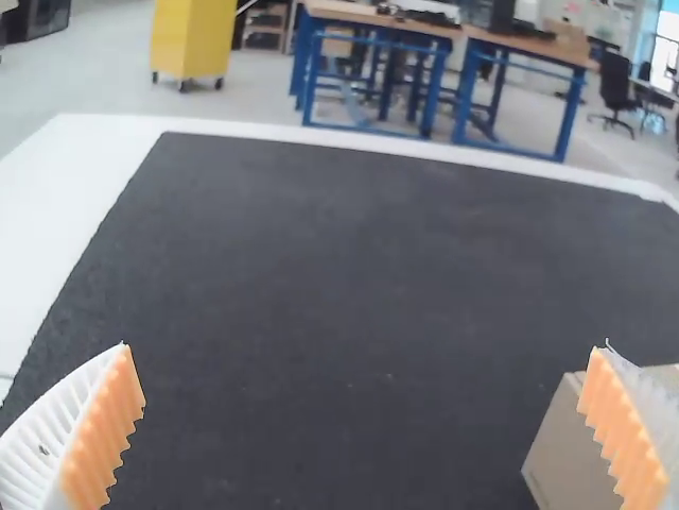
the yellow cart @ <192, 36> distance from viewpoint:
168.3 in
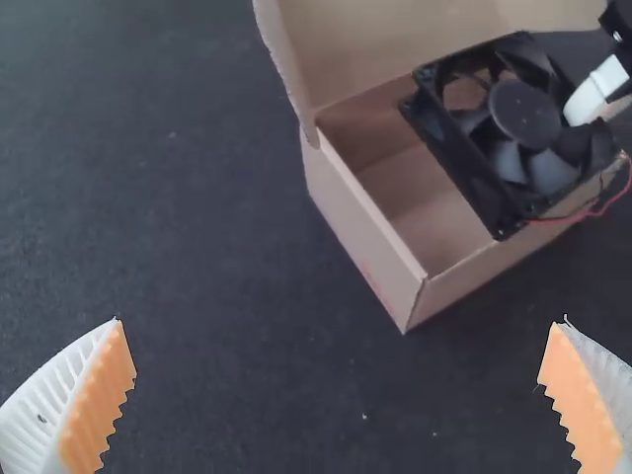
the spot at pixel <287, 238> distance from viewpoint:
14.9 in
